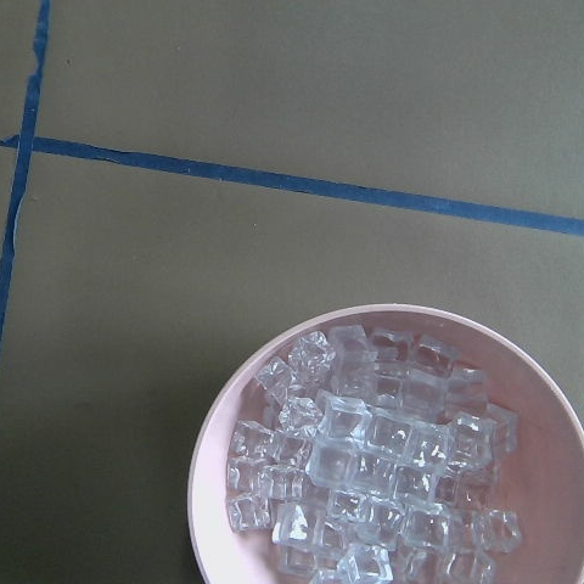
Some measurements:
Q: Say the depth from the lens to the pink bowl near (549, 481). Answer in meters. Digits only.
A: 0.302
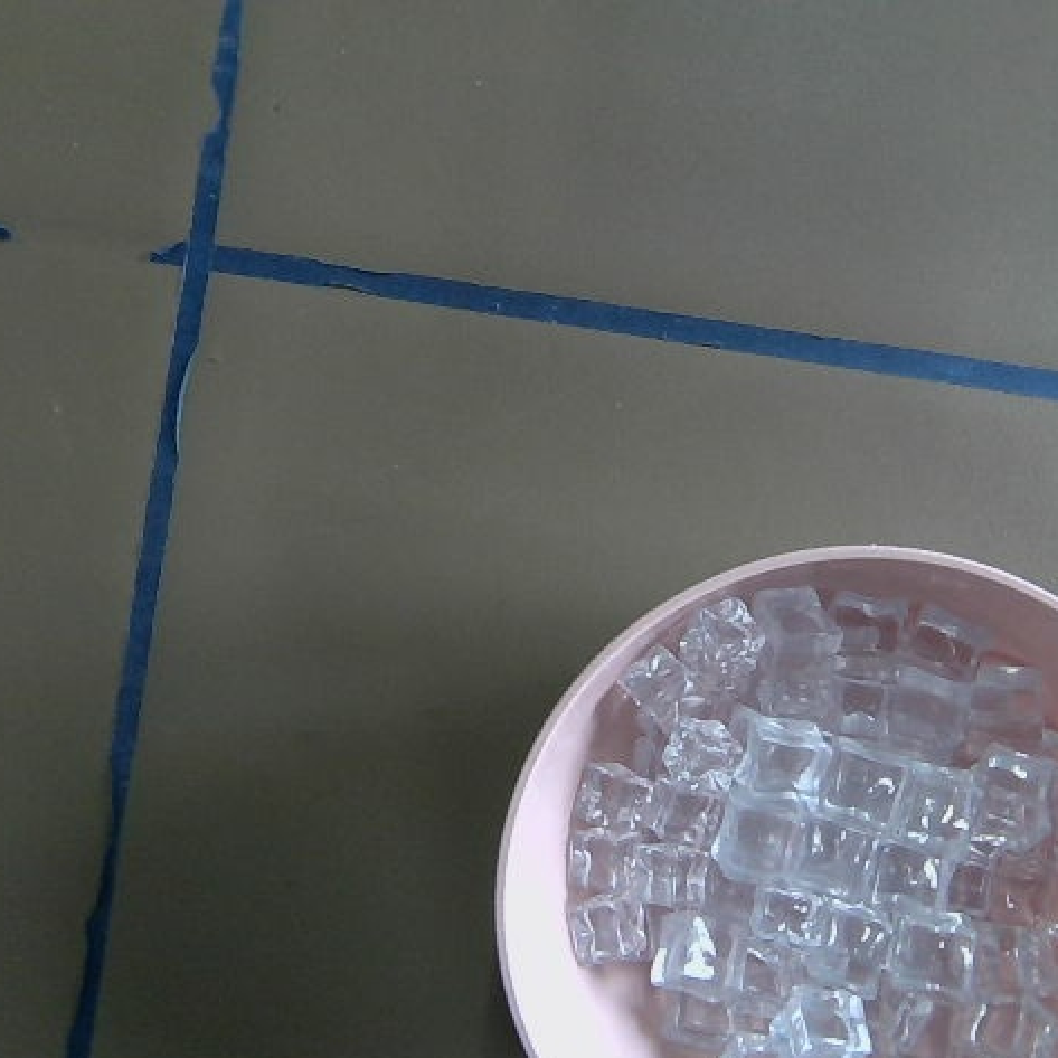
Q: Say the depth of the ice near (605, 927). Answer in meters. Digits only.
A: 0.334
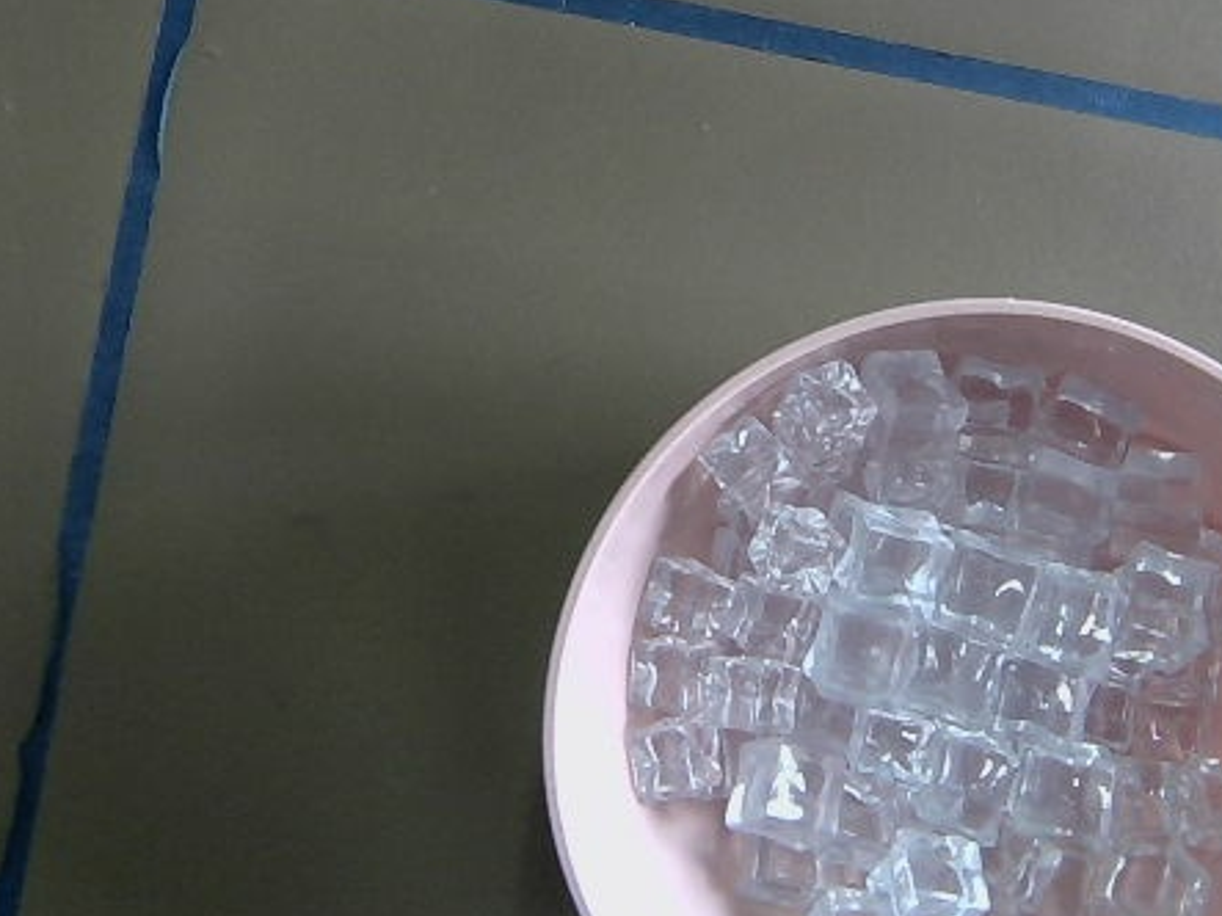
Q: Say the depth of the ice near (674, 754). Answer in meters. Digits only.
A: 0.340
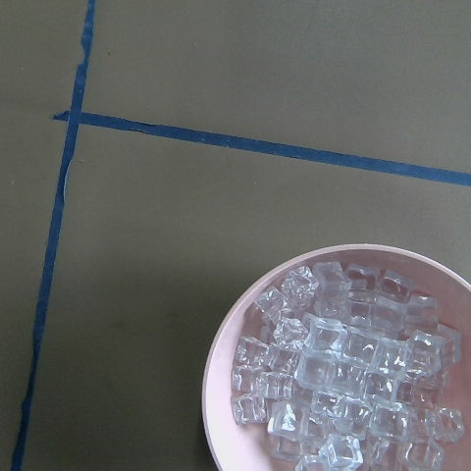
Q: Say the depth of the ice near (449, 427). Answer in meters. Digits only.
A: 0.326
